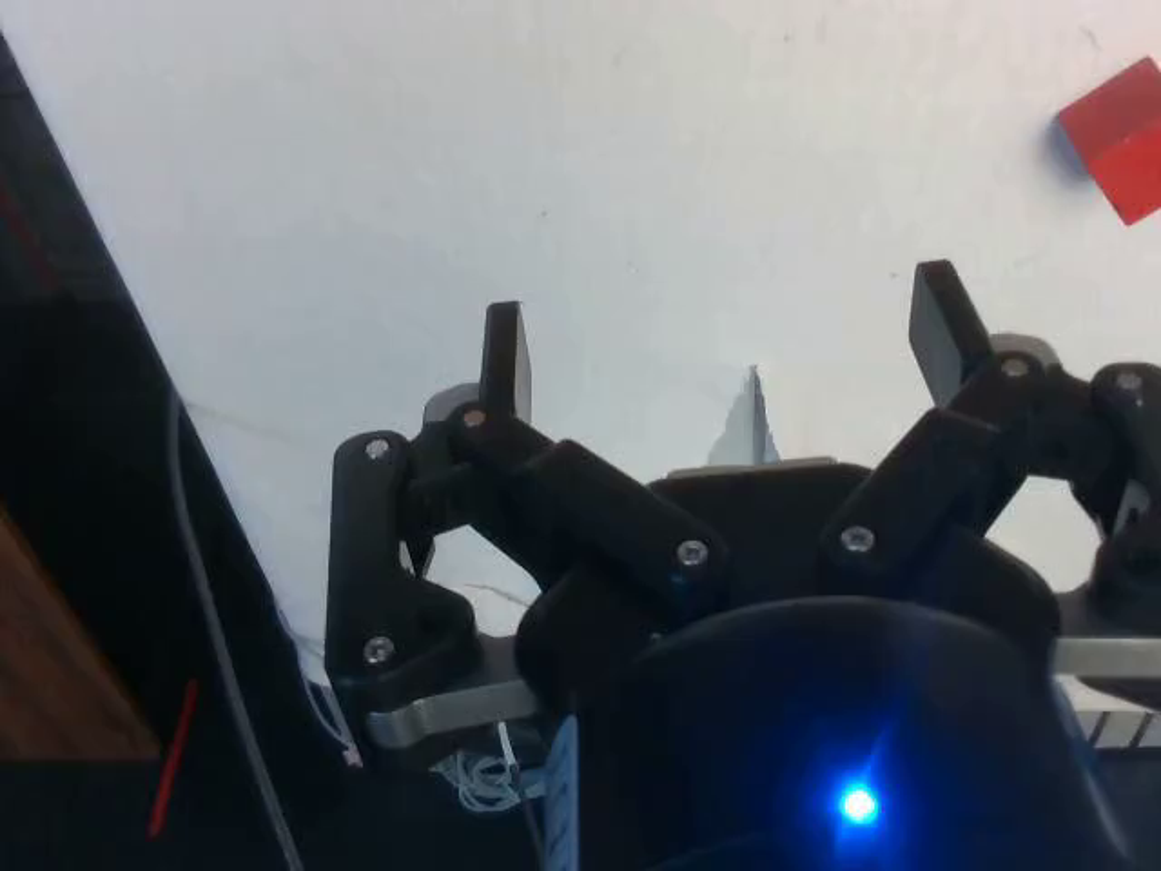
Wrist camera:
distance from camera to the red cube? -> Approximately 53.2 centimetres.
